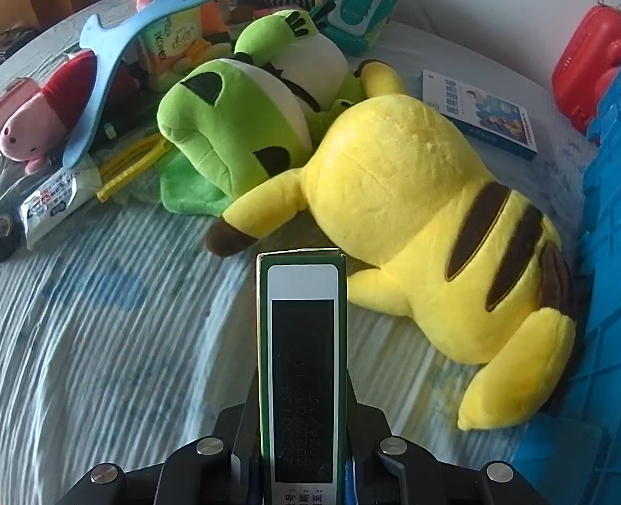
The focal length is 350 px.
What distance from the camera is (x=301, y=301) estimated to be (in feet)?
0.269

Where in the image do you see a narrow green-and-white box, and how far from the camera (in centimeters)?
(301, 382), 7.8 centimeters

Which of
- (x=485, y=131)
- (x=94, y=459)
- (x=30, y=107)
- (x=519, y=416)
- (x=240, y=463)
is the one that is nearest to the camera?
(x=240, y=463)

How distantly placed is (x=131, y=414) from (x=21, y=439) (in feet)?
0.442

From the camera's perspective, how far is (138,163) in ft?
1.060

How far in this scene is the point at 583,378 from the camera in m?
0.144

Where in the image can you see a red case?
(593, 63)

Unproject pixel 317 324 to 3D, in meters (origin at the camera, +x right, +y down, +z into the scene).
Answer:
(0.002, 0.017, 0.081)

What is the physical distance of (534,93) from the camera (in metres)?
0.466

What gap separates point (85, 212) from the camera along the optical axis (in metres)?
0.316

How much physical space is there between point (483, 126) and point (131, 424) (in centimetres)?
48.8

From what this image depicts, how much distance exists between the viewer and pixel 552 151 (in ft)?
1.316

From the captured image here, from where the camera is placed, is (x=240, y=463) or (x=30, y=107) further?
(x=30, y=107)

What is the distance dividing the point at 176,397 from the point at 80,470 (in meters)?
0.118

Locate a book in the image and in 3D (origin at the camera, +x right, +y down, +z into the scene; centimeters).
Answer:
(479, 114), at (21.7, -18.1, 39.0)

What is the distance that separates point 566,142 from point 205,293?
21.42 inches

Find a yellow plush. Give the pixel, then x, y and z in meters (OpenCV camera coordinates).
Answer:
[423, 217], at (0.069, -0.022, 0.208)

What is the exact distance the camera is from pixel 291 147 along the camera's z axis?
27.0 centimetres

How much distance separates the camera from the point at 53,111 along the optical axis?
0.306 meters

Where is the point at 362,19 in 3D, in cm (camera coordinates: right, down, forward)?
(7.7, -33.9, 42.4)

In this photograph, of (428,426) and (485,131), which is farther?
(485,131)
